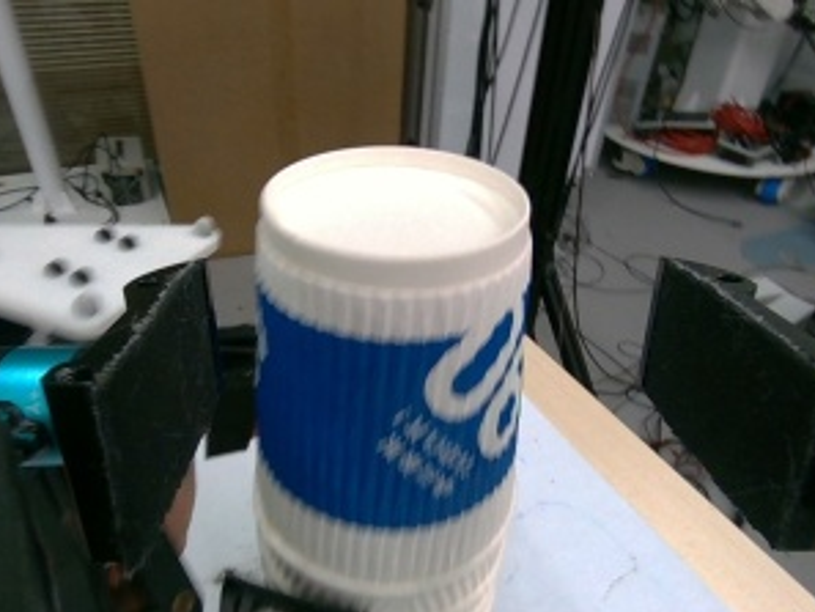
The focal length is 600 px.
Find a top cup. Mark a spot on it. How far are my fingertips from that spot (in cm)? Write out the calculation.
Where the fingertips would meet: at (431, 363), depth ≈ 11.2 cm
Top cup: at (393, 223), depth ≈ 11.9 cm
Forward = object depth − fingertip depth = 11.9 − 11.2 = 0.7 cm
Right of the fingertips ≈ -0.7 cm
Down from the fingertips ≈ -2.7 cm
Straight-line distance = √(forward² + right² + down²) = √(0.7² + (-0.7)² + (-2.7)²) = 2.9 cm
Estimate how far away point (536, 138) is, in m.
1.236
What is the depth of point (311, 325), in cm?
11.7
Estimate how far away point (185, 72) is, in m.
1.564
